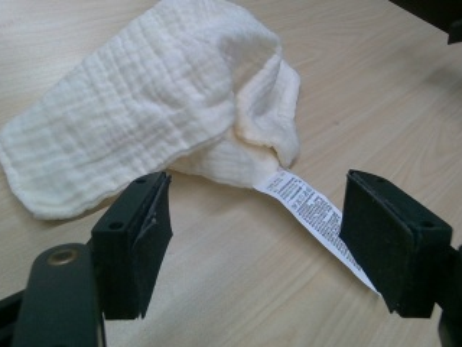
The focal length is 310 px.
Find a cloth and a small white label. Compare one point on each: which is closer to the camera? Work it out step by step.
Cloth: at (176, 100), depth ≈ 17.9 cm
Small white label: at (315, 211), depth ≈ 19.9 cm
Compare the depths: 17.9 < 19.9
Closer to the camera: cloth
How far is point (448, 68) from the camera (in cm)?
41.4
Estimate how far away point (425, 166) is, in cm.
26.6
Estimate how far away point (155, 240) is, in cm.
8.7
